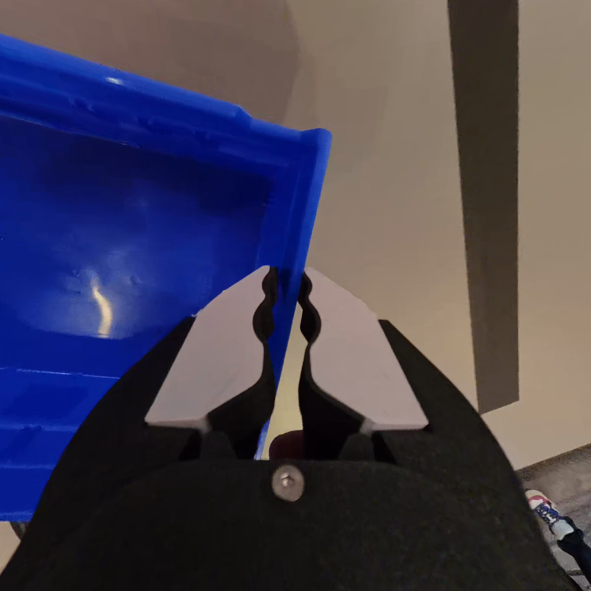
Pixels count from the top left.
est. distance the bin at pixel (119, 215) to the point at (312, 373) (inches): 7
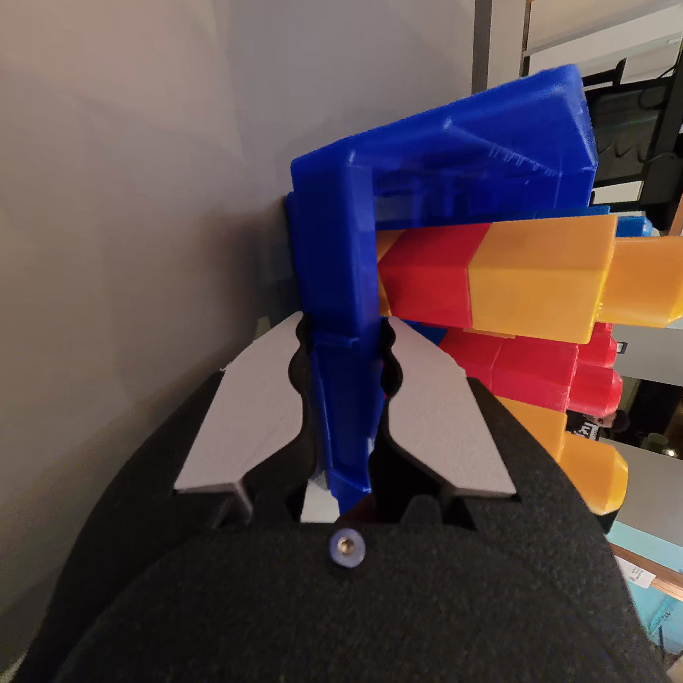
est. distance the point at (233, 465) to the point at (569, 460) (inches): 5
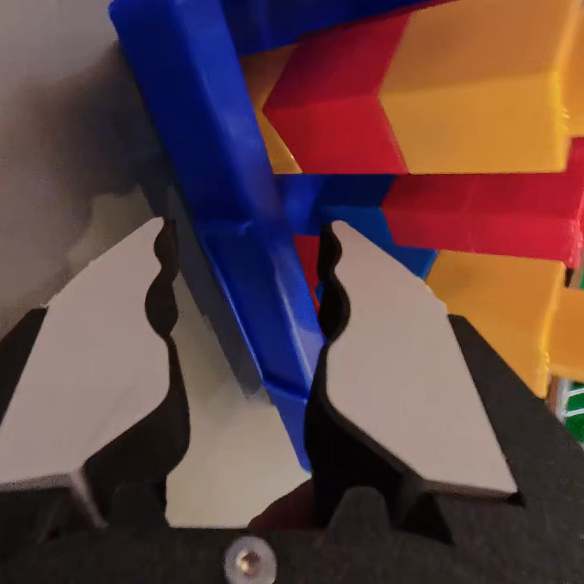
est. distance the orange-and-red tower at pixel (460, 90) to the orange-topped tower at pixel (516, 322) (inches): 4
